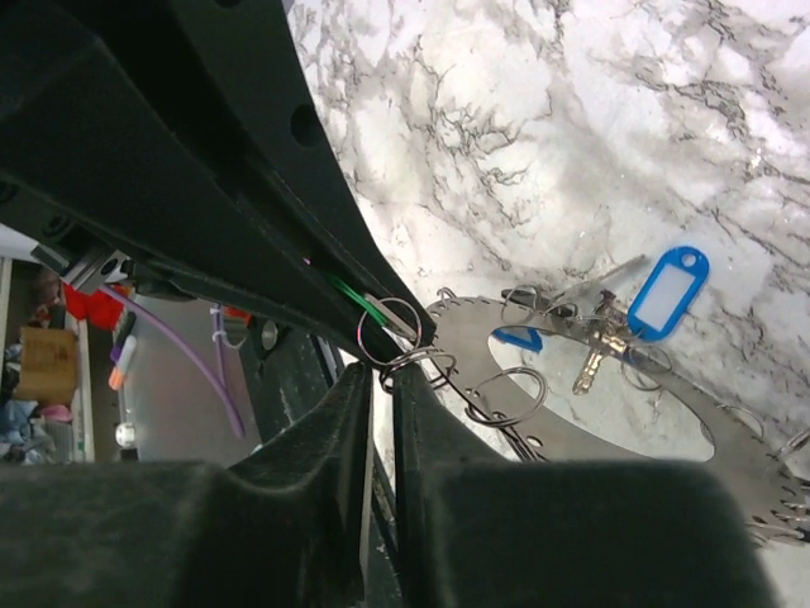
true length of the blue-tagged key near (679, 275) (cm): 4.8
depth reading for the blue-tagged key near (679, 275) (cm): 23.4
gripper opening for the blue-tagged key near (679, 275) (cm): 2.2
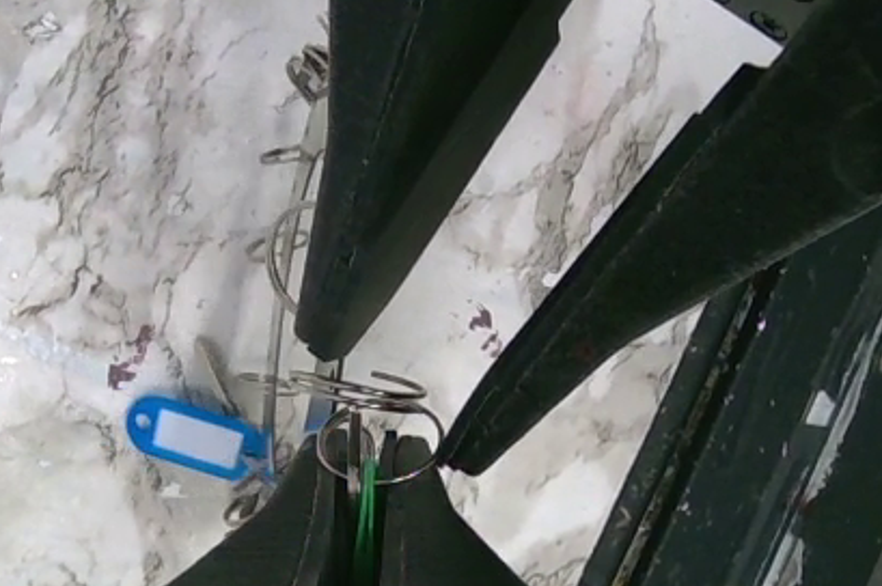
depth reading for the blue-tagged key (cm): 29.3
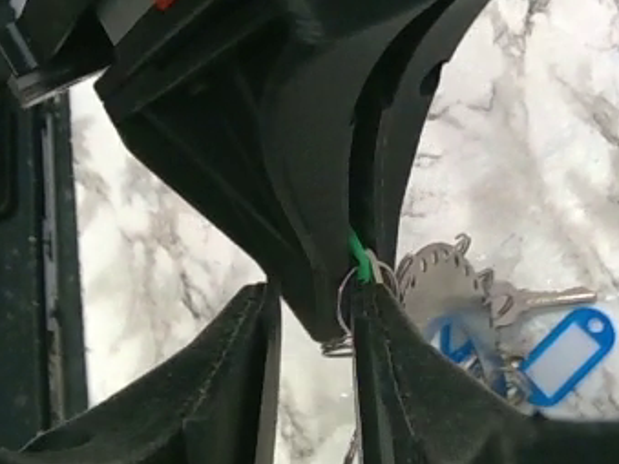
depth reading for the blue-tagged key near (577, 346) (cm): 29.7
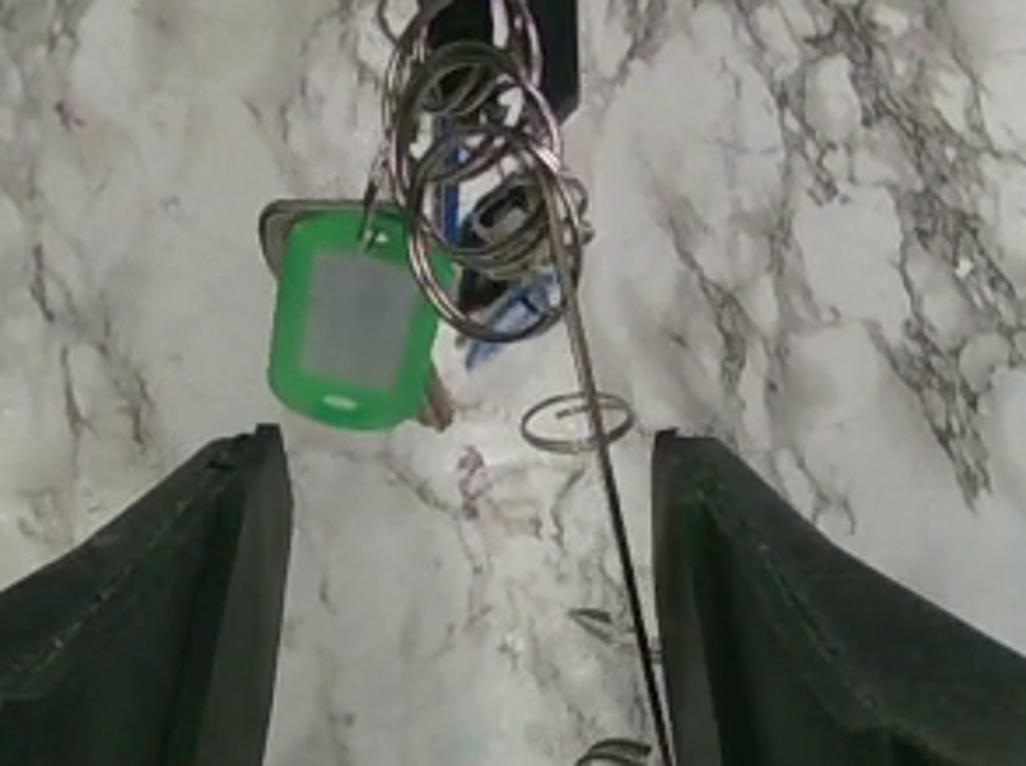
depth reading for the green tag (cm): 17.4
